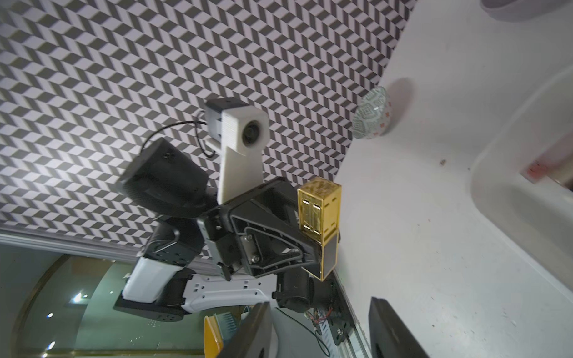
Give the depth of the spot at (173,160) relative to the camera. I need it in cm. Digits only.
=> 23.1
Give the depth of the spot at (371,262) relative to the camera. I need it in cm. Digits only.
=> 38.5
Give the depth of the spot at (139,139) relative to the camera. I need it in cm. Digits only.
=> 57.4
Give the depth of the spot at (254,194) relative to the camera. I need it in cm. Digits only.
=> 20.1
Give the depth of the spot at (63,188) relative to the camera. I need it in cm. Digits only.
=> 58.8
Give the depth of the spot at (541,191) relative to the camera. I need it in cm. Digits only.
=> 19.9
